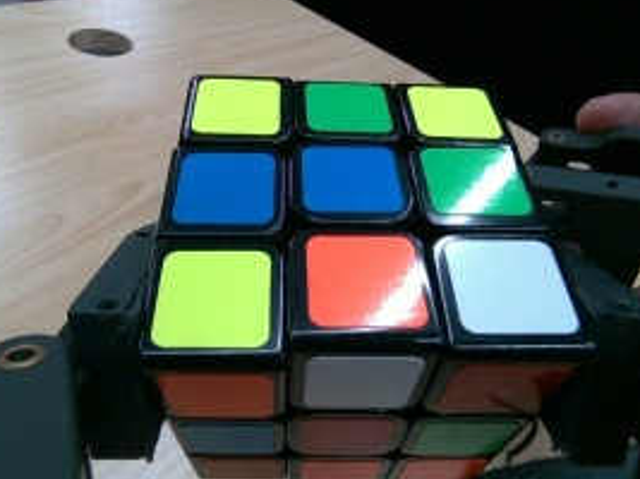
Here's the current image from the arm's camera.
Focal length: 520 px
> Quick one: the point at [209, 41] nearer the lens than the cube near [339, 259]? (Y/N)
N.
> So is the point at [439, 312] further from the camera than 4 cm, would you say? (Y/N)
Y.
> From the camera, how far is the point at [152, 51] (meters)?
Around 0.414 m.
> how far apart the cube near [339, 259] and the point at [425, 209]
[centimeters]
Around 1.7 cm.
